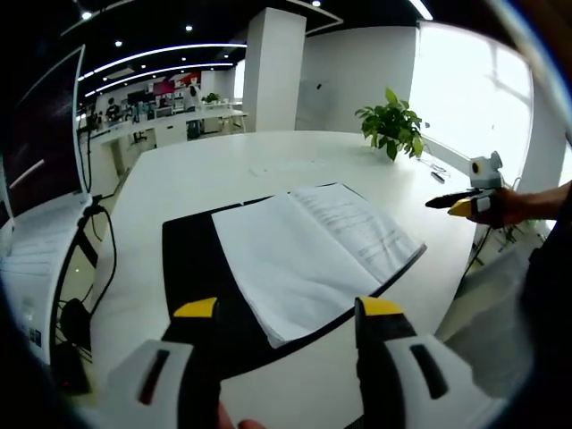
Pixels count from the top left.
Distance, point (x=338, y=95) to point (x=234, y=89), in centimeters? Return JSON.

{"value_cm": 478.3}

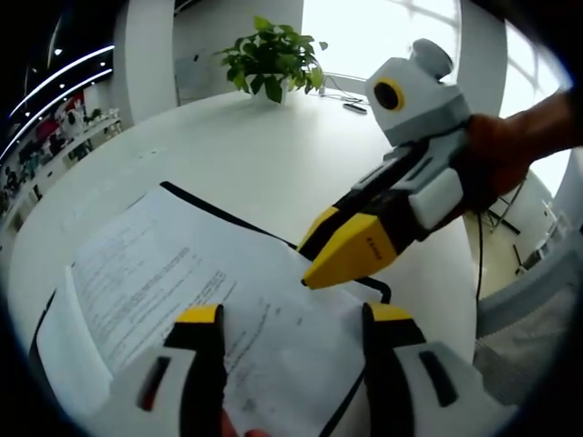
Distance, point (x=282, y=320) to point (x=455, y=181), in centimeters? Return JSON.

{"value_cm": 12.9}

